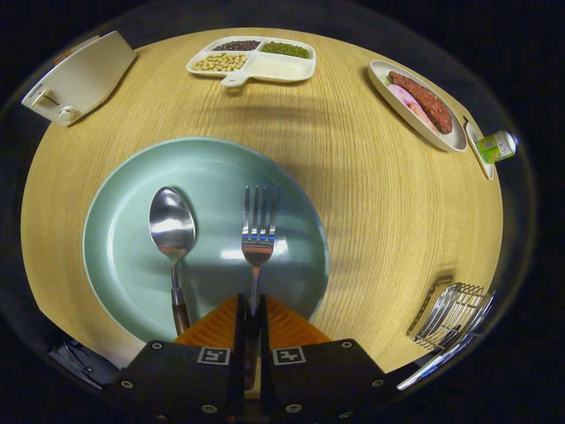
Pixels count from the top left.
what depth is the green plate located at (x=130, y=235) at
1: 0.135 m
2: 0.088 m

1

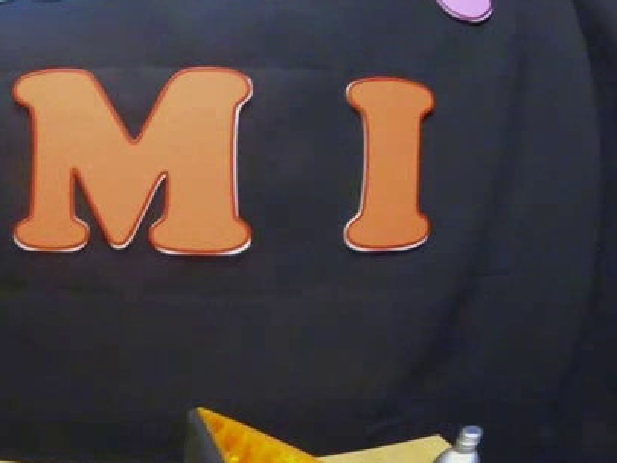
what depth is point (x=497, y=111) at
1: 1.337 m
2: 0.783 m

2

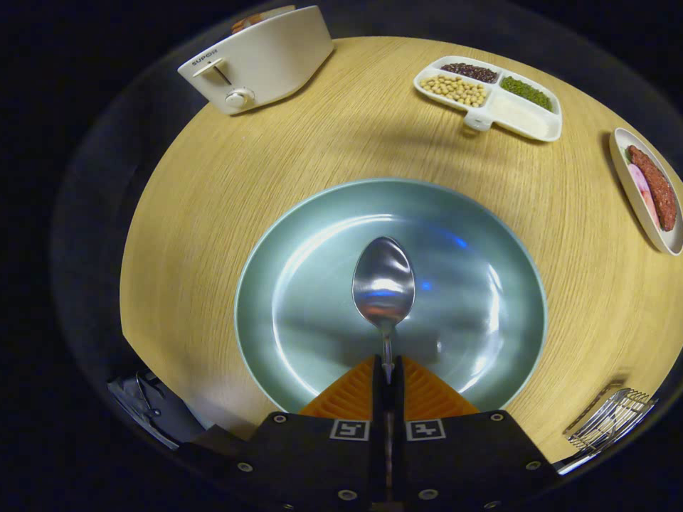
what depth is the round wooden worktop located at (x=213, y=185) at
1: 0.346 m
2: 0.141 m
3: 0.221 m

3

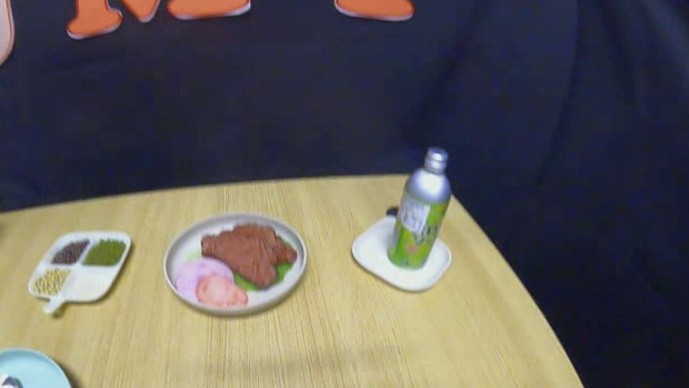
what depth is the green bottle located at (x=419, y=212) at
1: 0.482 m
2: 0.270 m

1

